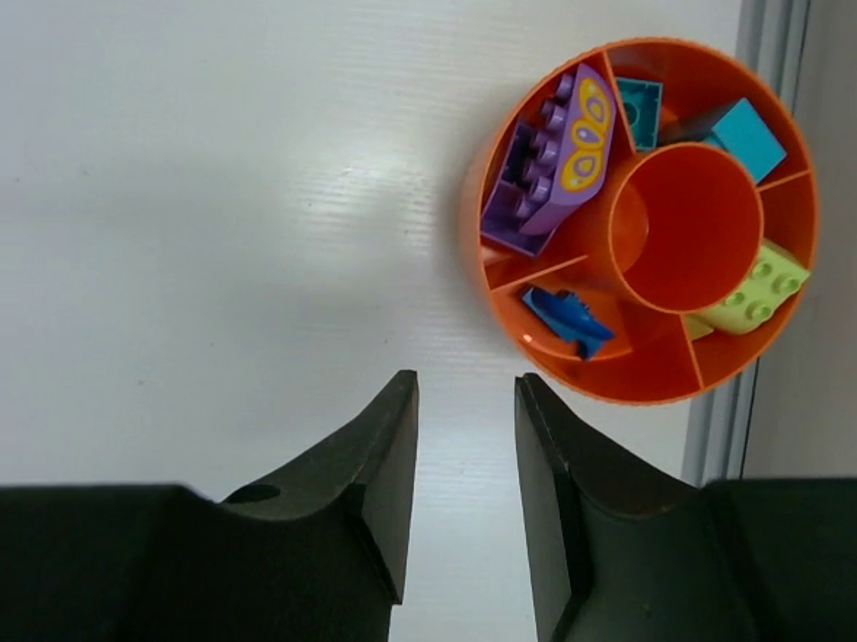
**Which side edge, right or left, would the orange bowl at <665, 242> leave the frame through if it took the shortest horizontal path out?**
right

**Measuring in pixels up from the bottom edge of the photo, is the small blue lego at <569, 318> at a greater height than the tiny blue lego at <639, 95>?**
no

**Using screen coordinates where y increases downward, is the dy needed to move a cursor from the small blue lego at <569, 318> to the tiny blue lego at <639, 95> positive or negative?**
negative

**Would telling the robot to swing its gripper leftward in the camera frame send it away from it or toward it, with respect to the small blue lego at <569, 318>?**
away from it

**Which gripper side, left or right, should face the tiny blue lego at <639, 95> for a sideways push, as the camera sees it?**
right

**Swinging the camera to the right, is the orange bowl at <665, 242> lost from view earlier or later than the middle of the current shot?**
later

